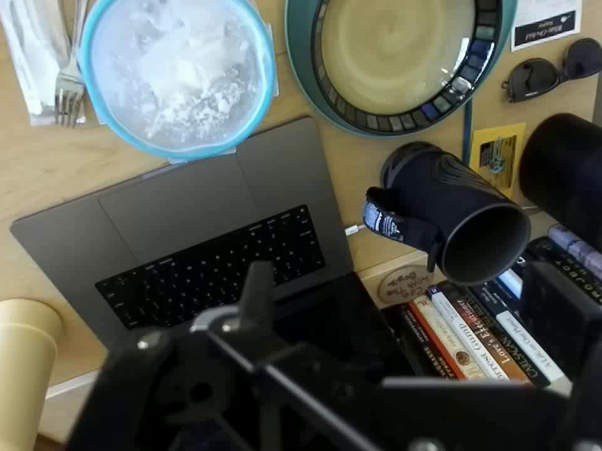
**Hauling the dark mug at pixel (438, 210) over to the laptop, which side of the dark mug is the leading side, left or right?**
left

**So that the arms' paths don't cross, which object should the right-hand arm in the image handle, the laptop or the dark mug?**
the dark mug

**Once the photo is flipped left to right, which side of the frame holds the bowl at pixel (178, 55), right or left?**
right

